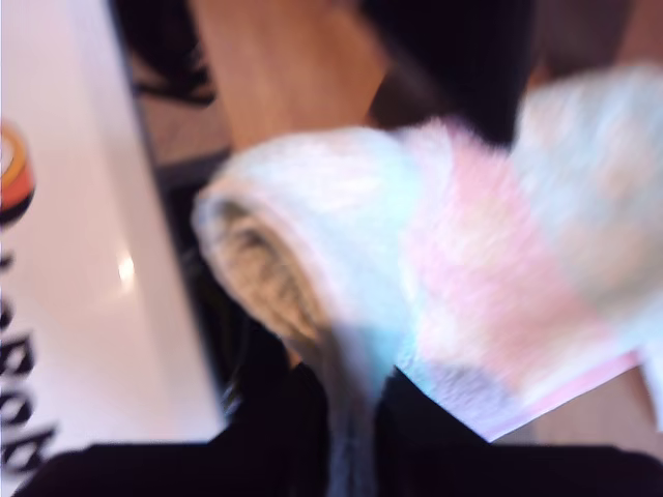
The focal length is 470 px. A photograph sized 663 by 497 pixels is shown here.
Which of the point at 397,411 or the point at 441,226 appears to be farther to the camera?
the point at 441,226

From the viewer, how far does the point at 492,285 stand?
18.7cm

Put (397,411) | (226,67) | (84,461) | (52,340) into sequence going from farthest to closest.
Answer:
(226,67) → (52,340) → (397,411) → (84,461)

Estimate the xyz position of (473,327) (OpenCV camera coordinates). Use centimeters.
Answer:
(5.3, 3.0, 18.3)

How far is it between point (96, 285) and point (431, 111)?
6.16 inches

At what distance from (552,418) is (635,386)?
1.54 inches

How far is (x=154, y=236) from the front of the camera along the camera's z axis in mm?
191

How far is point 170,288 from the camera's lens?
189mm

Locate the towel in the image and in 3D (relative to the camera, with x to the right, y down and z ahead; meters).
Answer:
(467, 269), at (0.051, 0.007, 0.186)

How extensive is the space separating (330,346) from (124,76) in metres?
0.166

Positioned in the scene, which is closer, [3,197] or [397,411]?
[397,411]

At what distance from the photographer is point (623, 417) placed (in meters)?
0.196

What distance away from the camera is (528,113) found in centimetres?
19.7

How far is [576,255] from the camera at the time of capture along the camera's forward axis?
0.632 ft

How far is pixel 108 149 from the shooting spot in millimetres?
193

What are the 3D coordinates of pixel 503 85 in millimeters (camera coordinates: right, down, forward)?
(55, -55, 157)

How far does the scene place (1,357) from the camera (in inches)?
6.91

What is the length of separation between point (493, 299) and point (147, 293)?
13.7 cm
